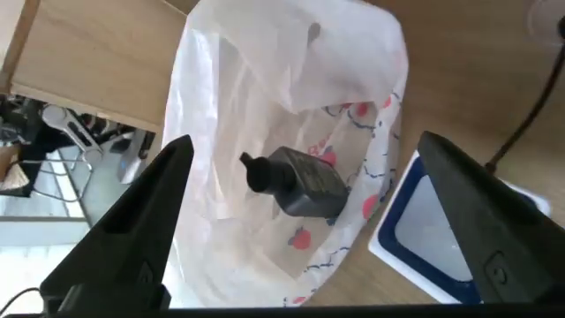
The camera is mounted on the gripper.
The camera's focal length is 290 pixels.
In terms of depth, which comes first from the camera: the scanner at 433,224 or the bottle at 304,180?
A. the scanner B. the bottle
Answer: A. the scanner
